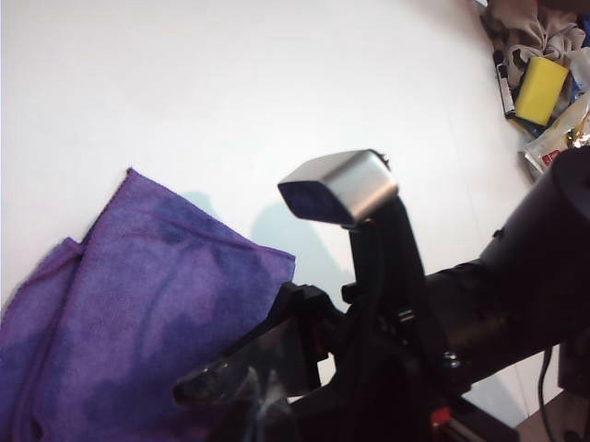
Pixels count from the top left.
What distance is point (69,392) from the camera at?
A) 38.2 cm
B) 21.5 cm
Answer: B) 21.5 cm
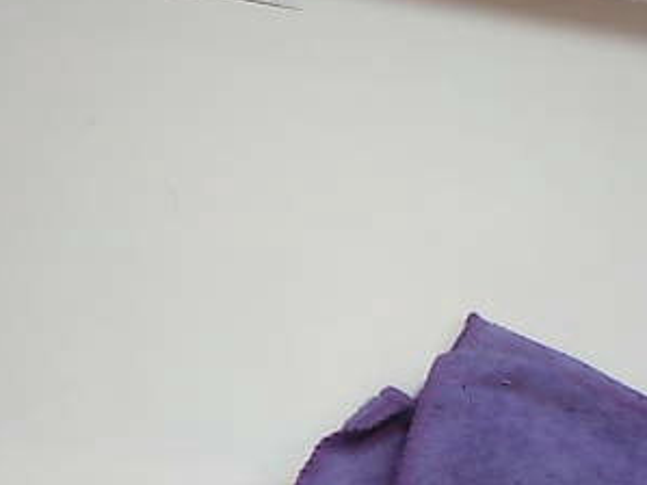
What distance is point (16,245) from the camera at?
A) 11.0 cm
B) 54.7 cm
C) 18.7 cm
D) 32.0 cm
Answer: D) 32.0 cm
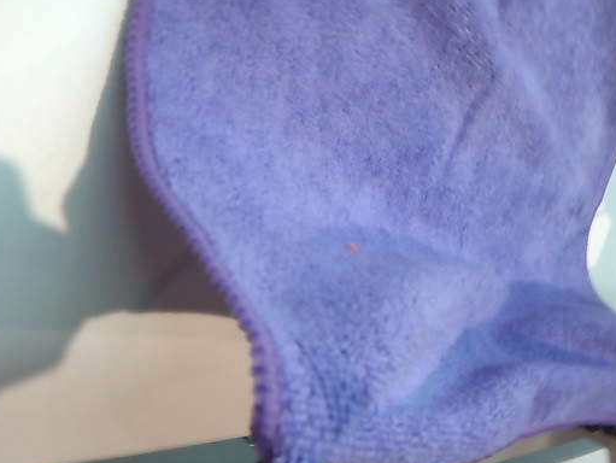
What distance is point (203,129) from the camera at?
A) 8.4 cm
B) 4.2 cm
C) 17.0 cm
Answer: C) 17.0 cm
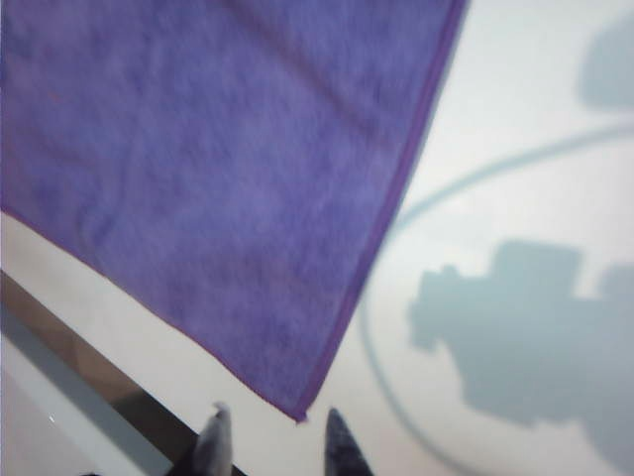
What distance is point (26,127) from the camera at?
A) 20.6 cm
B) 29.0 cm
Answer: B) 29.0 cm
